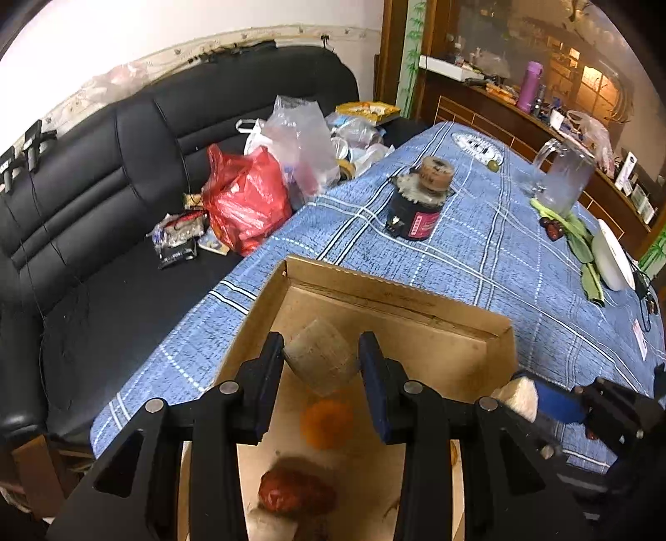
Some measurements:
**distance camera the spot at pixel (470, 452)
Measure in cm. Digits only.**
5.4

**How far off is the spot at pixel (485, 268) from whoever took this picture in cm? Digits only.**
24.7

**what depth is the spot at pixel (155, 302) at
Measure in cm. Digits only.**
58.3

